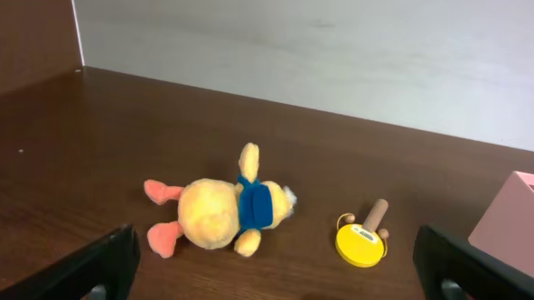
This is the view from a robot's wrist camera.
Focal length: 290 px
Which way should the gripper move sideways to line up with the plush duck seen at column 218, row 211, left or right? left
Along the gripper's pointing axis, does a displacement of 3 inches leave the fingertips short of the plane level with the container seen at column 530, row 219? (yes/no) yes
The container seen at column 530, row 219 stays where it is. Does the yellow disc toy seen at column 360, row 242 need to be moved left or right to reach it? right
